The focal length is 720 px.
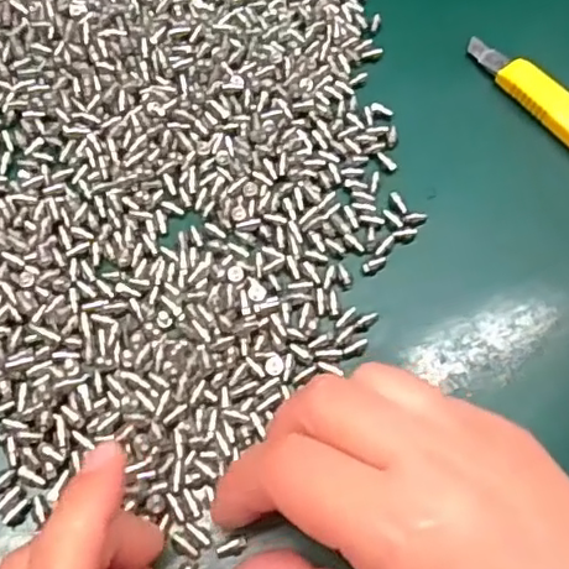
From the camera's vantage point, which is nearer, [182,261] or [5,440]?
[5,440]

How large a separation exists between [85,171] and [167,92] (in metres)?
0.048

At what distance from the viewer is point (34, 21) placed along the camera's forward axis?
1.014ft

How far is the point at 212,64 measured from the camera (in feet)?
1.003

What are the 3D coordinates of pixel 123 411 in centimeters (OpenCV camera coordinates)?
(-5.6, 4.3, 25.6)

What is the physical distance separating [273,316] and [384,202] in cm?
6.9

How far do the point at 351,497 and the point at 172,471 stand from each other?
0.074 m

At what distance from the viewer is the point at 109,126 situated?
29.9 centimetres

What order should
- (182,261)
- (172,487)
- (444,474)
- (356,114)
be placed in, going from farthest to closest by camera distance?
(356,114) > (182,261) > (172,487) > (444,474)

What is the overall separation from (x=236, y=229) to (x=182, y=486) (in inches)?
3.83

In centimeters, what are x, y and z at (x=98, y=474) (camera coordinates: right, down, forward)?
(-5.1, 5.1, 20.3)

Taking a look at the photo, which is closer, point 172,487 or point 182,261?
point 172,487

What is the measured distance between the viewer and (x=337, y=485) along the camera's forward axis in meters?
0.206

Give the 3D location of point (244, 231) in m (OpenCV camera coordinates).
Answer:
(-0.016, -0.021, 0.287)

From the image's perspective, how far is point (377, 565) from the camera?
0.196 meters

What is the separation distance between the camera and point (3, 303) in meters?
0.271

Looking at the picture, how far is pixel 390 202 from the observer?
0.975 feet

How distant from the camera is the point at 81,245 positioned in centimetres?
28.3

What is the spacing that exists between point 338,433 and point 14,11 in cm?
23.5

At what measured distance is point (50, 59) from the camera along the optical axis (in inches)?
12.07

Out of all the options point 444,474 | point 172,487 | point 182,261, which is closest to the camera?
point 444,474

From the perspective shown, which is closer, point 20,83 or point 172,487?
point 172,487

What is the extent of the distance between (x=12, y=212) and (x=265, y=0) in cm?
15.0
